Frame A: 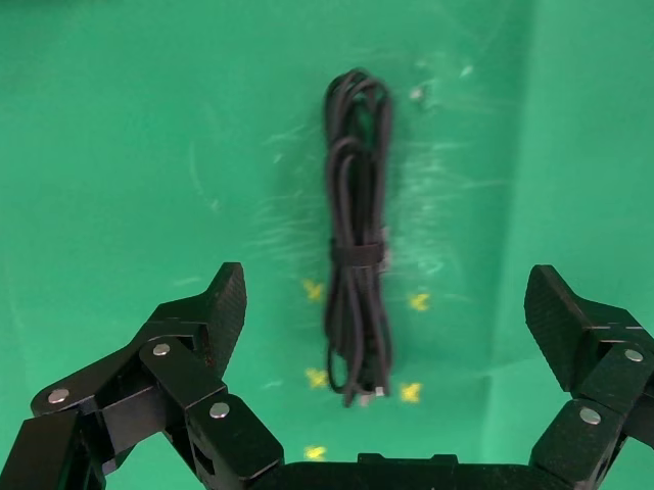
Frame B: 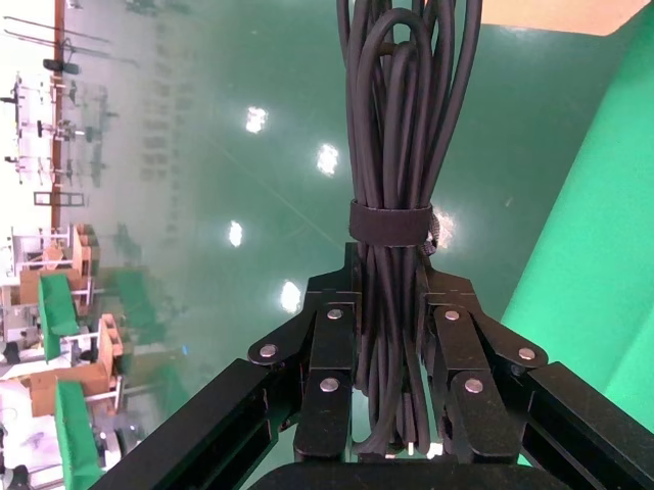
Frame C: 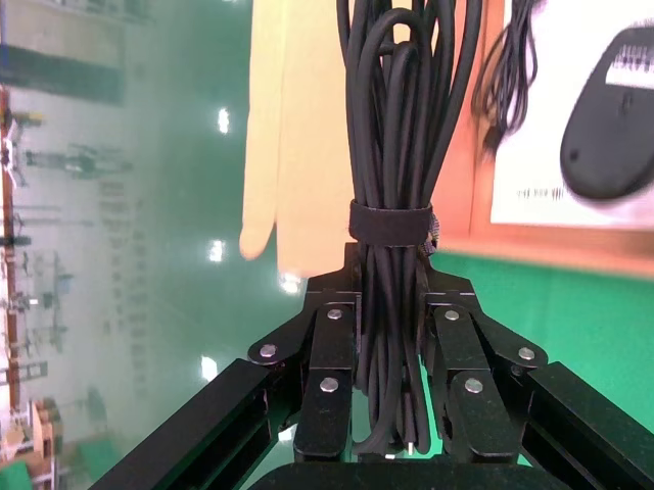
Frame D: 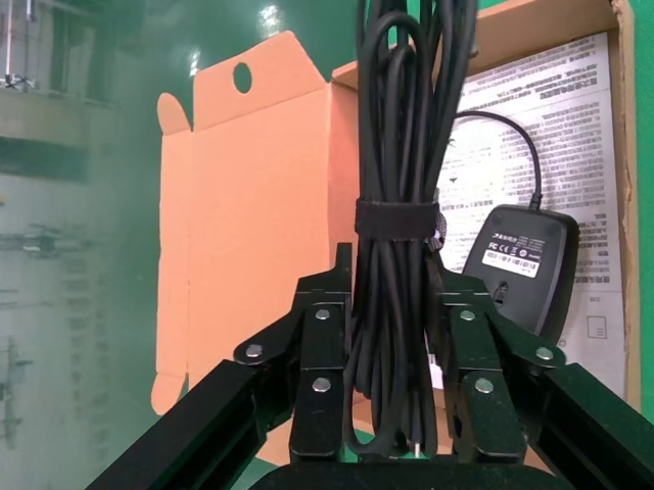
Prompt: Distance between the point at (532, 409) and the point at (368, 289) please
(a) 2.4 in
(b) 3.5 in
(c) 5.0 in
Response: a

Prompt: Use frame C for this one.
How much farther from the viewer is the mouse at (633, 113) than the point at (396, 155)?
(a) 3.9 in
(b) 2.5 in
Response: a

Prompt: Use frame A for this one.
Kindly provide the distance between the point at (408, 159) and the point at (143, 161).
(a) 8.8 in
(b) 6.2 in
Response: b

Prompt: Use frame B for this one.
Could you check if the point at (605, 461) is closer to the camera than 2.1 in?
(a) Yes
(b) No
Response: b

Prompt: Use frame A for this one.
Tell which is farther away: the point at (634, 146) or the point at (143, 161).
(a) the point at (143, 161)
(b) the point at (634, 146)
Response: a

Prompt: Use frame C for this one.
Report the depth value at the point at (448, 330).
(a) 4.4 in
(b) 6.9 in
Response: a

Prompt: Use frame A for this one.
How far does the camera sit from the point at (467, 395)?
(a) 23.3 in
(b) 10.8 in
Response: b

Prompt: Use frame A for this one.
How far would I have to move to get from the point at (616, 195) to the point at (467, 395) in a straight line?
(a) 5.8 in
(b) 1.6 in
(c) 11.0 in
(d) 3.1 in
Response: a

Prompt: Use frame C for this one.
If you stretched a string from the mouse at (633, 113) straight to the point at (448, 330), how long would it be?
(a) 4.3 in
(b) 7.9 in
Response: b

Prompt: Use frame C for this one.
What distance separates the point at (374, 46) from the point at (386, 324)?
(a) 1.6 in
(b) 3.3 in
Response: b

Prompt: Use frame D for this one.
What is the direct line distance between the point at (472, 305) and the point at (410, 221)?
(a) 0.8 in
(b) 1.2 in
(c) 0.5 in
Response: b

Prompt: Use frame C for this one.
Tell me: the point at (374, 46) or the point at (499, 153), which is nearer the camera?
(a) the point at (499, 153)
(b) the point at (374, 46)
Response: b

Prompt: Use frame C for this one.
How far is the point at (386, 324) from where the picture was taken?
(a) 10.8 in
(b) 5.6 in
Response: b

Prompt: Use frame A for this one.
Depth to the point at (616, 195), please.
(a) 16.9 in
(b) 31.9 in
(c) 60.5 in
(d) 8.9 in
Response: d

